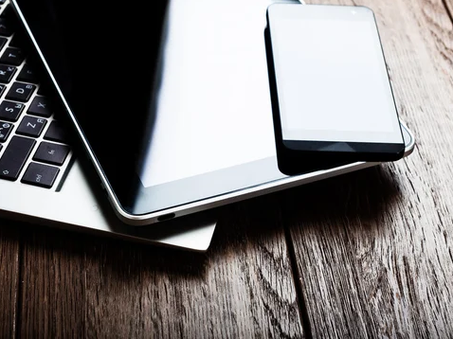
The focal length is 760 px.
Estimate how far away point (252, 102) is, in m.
0.45
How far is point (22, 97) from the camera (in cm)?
45.8
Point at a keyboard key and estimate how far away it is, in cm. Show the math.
Location: (13, 158)
Opposite edges: (0, 178), (27, 138)
Apparent size = sqrt((27 - 0)^2 + (178 - 138)^2) = 48 px
Actual size ≈ 2.8 cm
Depth = focal length * actual size / apparent size = 760 * 2.8 / 48 = 44.3 cm
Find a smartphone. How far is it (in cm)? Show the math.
Location: (329, 88)
Opposite edges: (306, 5), (350, 162)
Apparent size = sqrt((350 - 306)^2 + (162 - 5)^2) = 163 px
Actual size ≈ 9.5 cm
Depth = focal length * actual size / apparent size = 760 * 9.5 / 163 = 44.3 cm
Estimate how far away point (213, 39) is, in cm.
47.3
